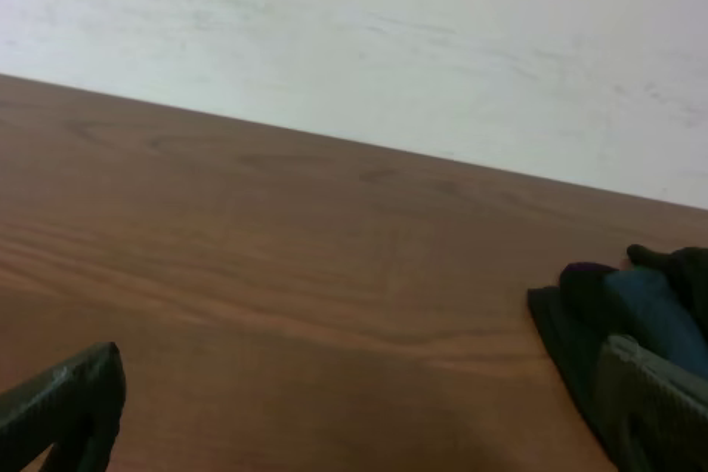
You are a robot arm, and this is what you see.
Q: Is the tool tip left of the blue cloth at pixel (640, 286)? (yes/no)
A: Yes.
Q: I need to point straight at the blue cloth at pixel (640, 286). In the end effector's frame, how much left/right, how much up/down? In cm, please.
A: Right: 23.8 centimeters; down: 15.8 centimeters.
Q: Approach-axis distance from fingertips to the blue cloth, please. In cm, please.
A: 26.5 centimeters.
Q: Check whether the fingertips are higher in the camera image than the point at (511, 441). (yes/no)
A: Yes.
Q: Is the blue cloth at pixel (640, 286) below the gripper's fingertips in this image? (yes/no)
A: No.
